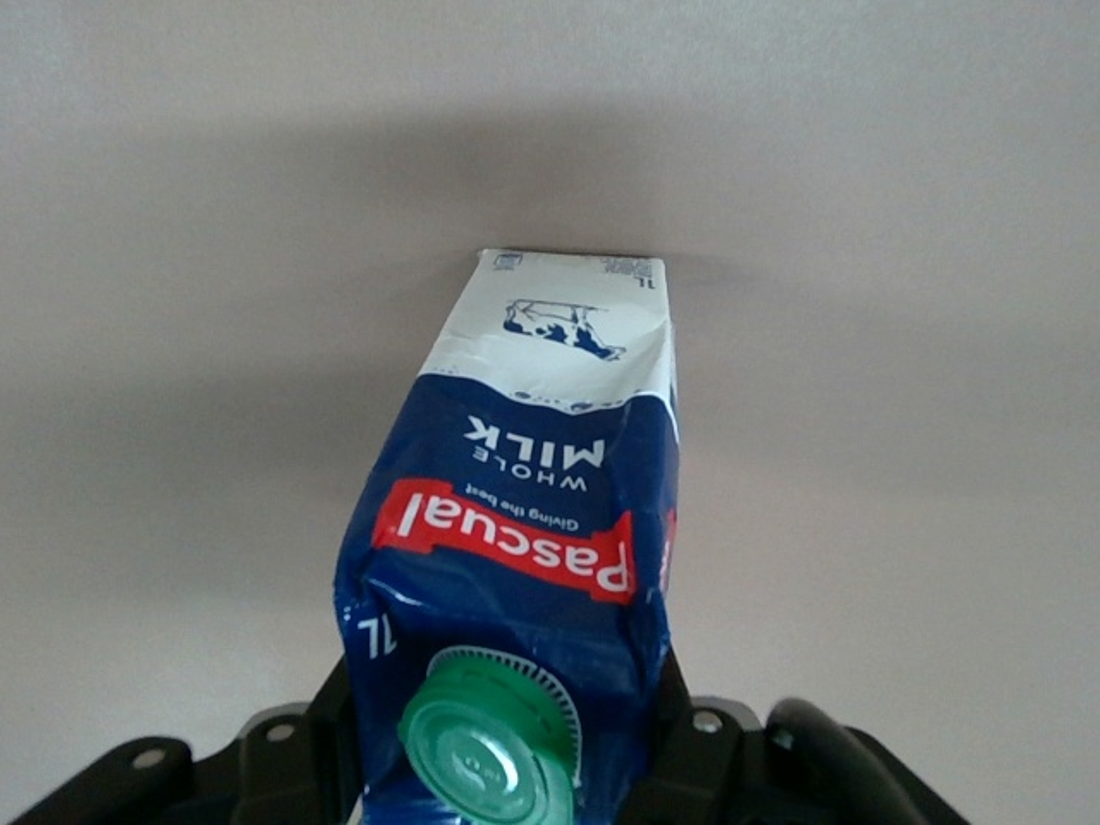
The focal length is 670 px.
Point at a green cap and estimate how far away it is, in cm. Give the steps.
Position in the image: (483, 731)
Endpoints: (401, 739), (571, 739)
Size in pixels = 571 − 401 = 170 px
True size ≈ 3.0 cm
Depth = focal length × true size / size in pixels = 670 × 3.0 / 170 = 11.8 cm
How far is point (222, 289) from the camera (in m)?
0.294
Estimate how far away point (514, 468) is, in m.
0.152
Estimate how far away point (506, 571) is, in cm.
12.5
